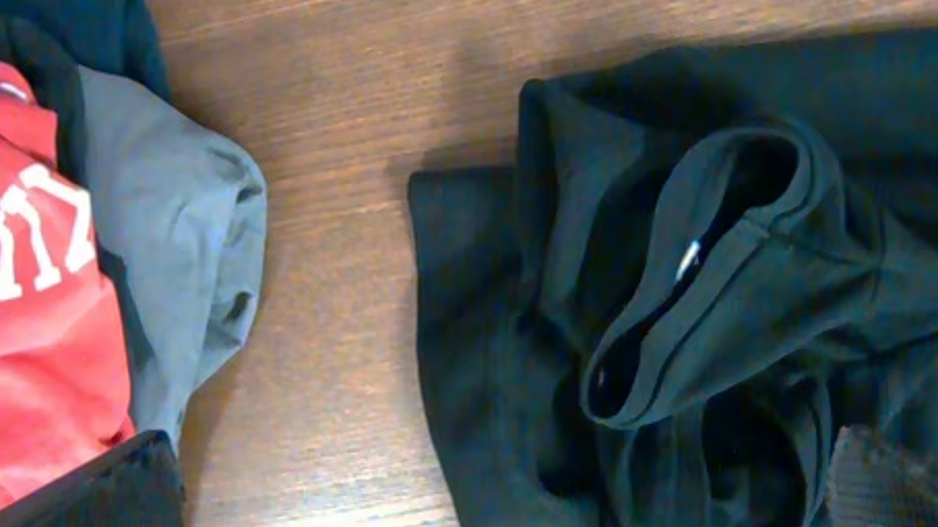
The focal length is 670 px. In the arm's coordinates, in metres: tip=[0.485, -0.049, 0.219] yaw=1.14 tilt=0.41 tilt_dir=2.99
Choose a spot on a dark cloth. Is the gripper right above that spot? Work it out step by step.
Dark cloth: at (91, 15)
Spot straight below the gripper: (560, 283)
Offset right in the picture ~ -0.212 m
Offset up in the picture ~ 0.113 m
Picture right, in the arm's axes = (cos(yaw), sin(yaw)) = (cos(1.14), sin(1.14)) = (0.418, 0.909)
Picture up, in the arm's axes = (-sin(yaw), cos(yaw)) = (-0.909, 0.418)
Move = offset right * picture right + offset up * picture up = -0.212 * (0.418, 0.909) + 0.113 * (-0.909, 0.418) = (-0.191, -0.145) m
New position = tip + move = (0.485, -0.049) + (-0.191, -0.145) = (0.294, -0.194) m
Distance to move = sqrt((-0.191)**2 + (-0.145)**2) = 0.240 m
Lined up (within 0.02 m)? 0.240 >= 0.02, so no
